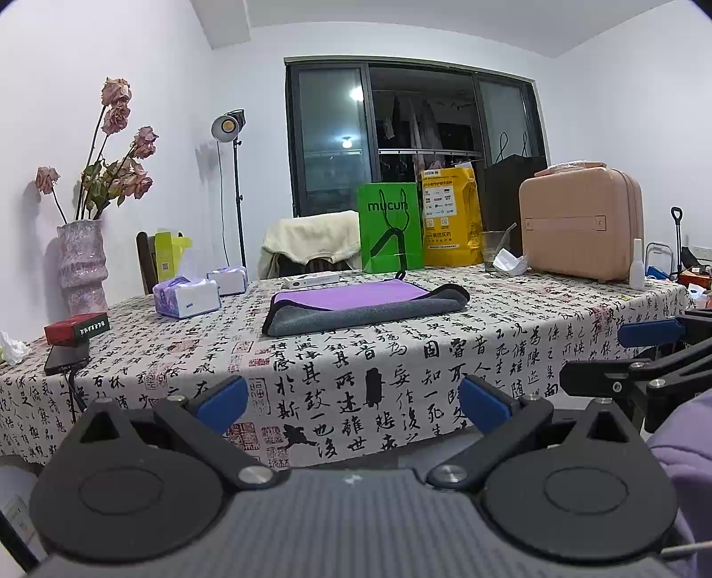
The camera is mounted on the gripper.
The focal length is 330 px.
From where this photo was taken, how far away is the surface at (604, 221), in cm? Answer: 50.2 cm
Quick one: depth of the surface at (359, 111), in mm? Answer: 2337 mm
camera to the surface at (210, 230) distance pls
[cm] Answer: 196.6 cm
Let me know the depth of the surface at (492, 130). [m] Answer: 2.566 m
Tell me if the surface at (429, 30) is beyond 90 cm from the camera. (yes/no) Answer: yes
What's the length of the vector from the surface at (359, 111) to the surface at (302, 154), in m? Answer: 0.572 m
